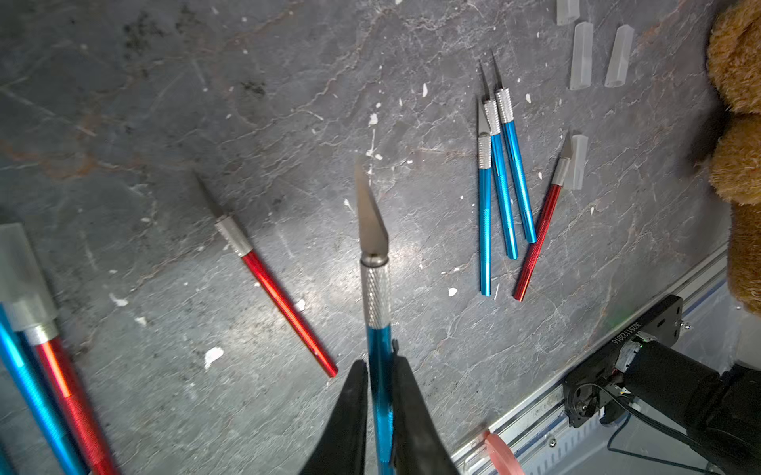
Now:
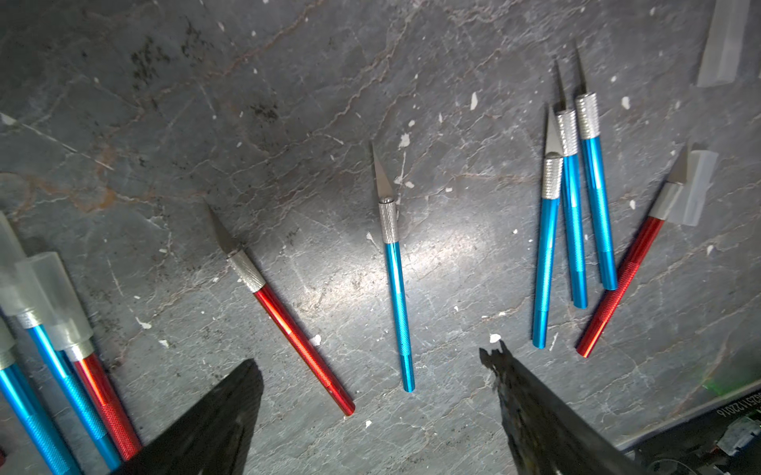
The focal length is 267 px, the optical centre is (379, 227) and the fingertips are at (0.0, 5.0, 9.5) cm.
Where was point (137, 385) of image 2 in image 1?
[106, 372]
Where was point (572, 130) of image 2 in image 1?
[495, 115]
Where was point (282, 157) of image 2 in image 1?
[269, 129]
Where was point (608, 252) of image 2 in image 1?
[528, 213]
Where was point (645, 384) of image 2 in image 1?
[563, 323]
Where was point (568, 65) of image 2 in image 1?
[488, 67]
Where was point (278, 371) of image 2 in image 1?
[263, 341]
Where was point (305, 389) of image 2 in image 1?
[289, 357]
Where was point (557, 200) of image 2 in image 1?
[489, 170]
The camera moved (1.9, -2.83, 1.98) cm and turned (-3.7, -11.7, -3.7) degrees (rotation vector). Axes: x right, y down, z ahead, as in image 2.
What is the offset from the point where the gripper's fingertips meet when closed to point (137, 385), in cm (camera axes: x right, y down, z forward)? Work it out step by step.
Same point in image 1: (106, 372)
Lens distortion: small
Corrected for the turn = (106, 372) rotated by (3.7, 11.7, 3.7) degrees = (198, 317)
Disparity in y = 317 - 385 = -68 px
Pixels from centre = 317 - 227 = 90 px
Depth = (focal length * move down - pixels from centre * move ahead) / disparity = (267 * (-2.83) - 90 * 1.98) / (-68) = (-755.61 - 178.2) / (-68) = -933.81 / (-68) = 13.7 cm
Right of the camera ≈ -12.5 cm
Down from the camera ≈ 7.6 cm
Offset = (right, down, depth) - fingertips = (-12.5, 7.6, 13.7) - (0.0, 5.0, 9.5) = (-12.5, 2.6, 4.2) cm
Between the fingers? no
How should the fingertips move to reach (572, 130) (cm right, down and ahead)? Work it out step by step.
Same point in image 1: (495, 115)
Lens distortion: small, but non-square pixels can throw off triangulation
Depth by eye ≈ 12.9 cm
Right of the camera ≈ 9.3 cm
Down from the camera ≈ -4.4 cm
Offset = (right, down, depth) - fingertips = (9.3, -4.4, 12.9) - (0.0, 5.0, 9.5) = (9.3, -9.4, 3.4) cm
Between the fingers? no
